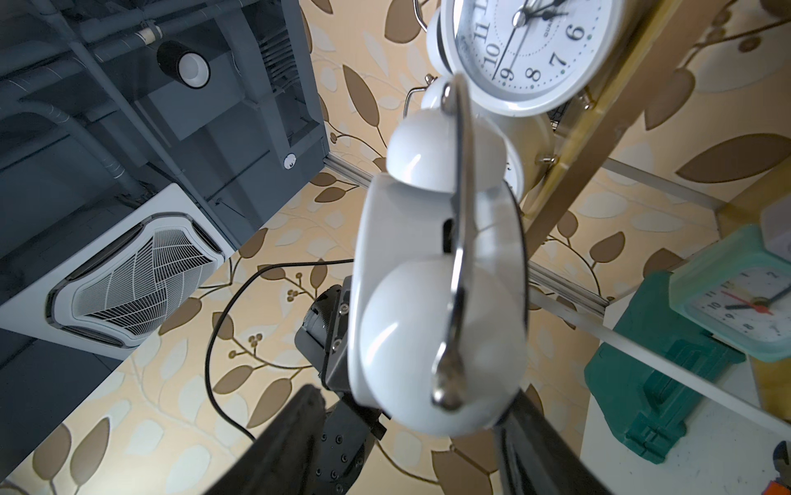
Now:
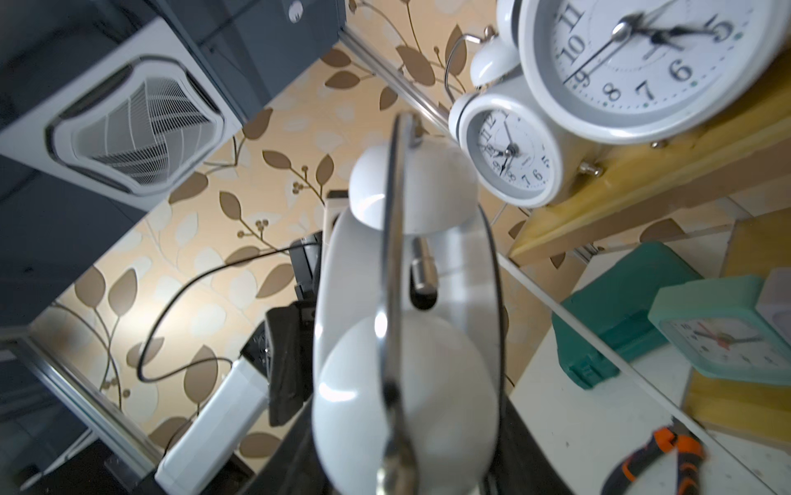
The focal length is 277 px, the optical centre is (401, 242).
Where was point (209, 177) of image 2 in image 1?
[203, 301]
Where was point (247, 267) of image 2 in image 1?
[238, 392]
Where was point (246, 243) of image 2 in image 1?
[238, 363]
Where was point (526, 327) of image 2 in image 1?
[563, 405]
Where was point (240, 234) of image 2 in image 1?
[232, 354]
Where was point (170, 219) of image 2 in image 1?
[157, 351]
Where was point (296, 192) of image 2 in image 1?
[290, 299]
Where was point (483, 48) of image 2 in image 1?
[428, 91]
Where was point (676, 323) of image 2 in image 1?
[701, 303]
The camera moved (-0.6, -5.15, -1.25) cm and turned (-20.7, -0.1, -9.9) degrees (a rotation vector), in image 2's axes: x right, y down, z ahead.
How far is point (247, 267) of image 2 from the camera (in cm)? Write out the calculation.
Match in image 1: (238, 392)
Lens distortion: small, but non-square pixels can throw off triangulation
Depth by eye ≈ 72.4 cm
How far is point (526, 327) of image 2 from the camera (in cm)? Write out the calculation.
Match in image 1: (563, 405)
Lens distortion: small, but non-square pixels can throw off triangulation
Depth by eye ≈ 76.2 cm
